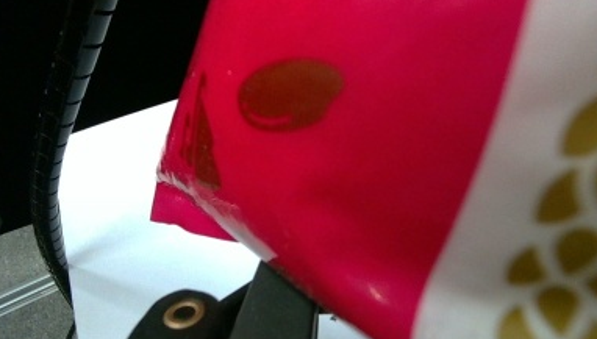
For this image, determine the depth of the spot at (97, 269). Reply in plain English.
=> In this image, the depth of the spot at (97, 269) is roughly 8.4 inches.
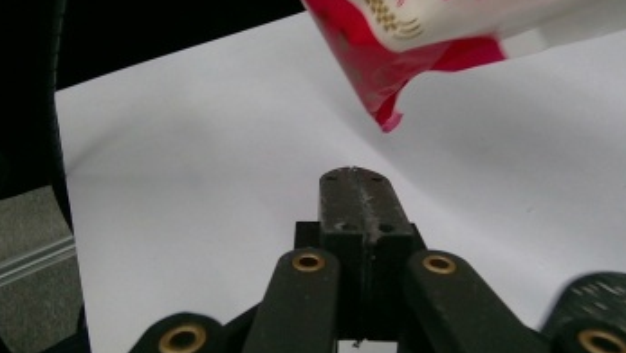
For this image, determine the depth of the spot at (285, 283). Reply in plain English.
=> In this image, the depth of the spot at (285, 283) is roughly 2.6 inches.
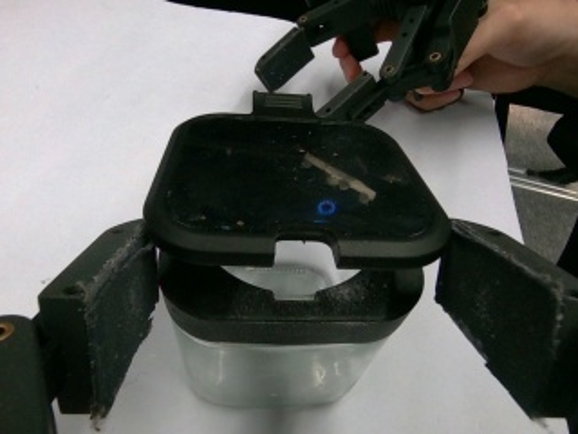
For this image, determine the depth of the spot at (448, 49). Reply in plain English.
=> In this image, the depth of the spot at (448, 49) is roughly 7.8 inches.
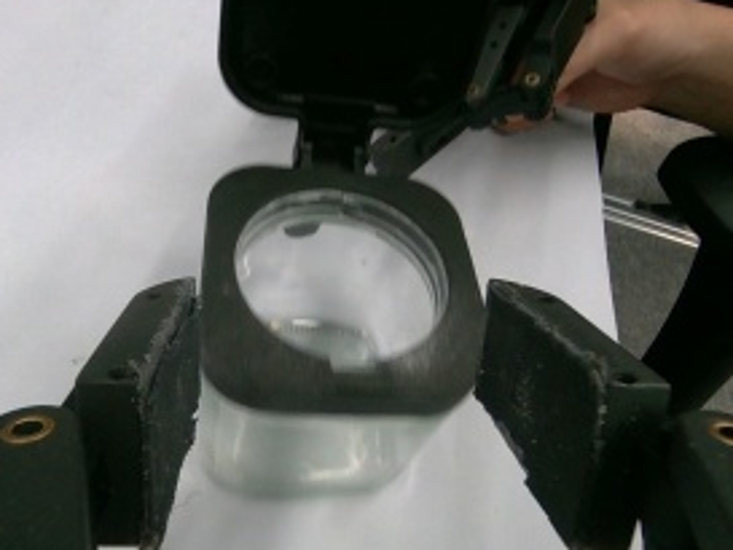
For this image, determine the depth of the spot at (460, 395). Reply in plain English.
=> In this image, the depth of the spot at (460, 395) is roughly 5.7 inches.
